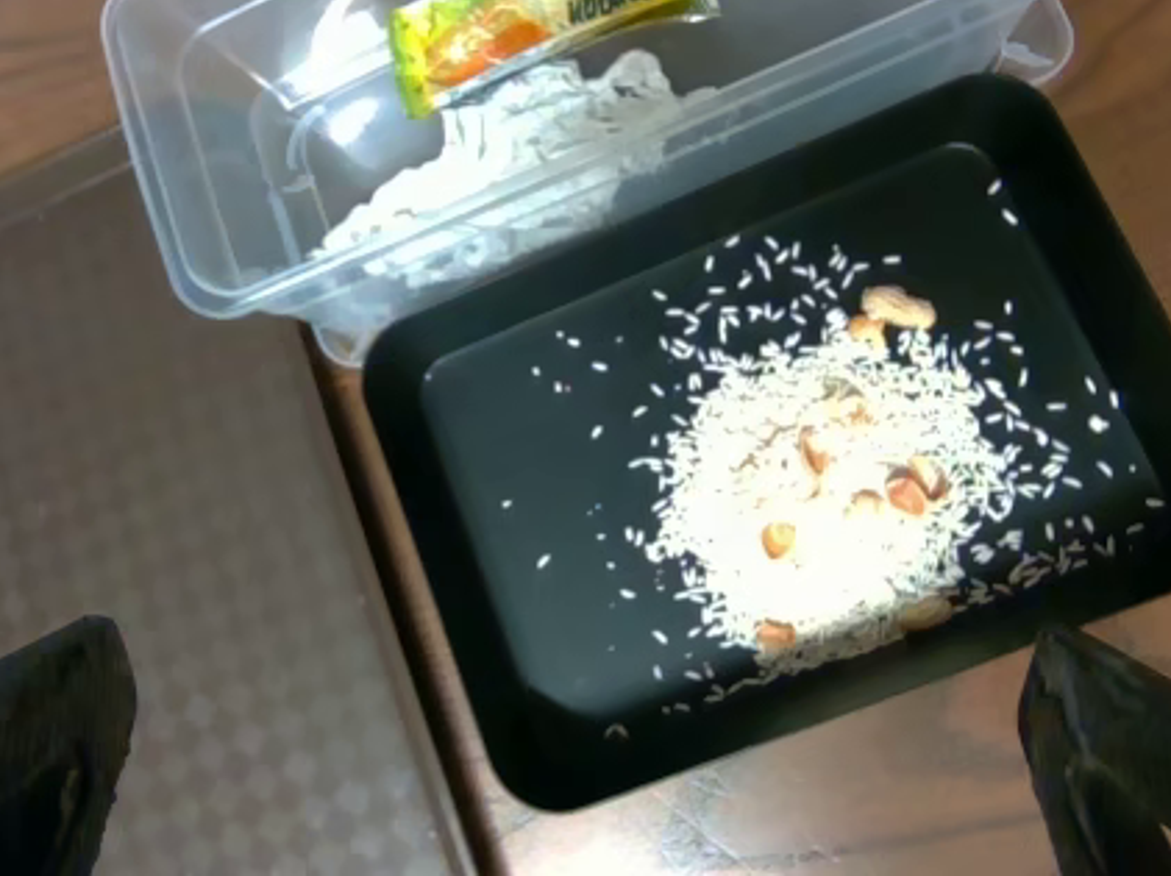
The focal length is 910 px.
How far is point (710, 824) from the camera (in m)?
0.34
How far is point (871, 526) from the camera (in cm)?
33.9
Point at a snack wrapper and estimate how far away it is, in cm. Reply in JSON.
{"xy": [513, 18], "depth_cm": 36.6}
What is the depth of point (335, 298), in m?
0.32
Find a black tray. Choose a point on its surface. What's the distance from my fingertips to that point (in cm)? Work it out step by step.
Where the fingertips would meet: pixel (563, 703), depth ≈ 9.5 cm
Black tray: pixel (916, 184), depth ≈ 35.8 cm
Ahead = object depth − fingertip depth = 35.8 − 9.5 = 26.3 cm
Right of the fingertips ≈ 14.0 cm
Down from the fingertips ≈ -10.9 cm
Distance = √(ahead² + right² + down²) = √(26.3² + 14.0² + (-10.9)²) = 31.7 cm
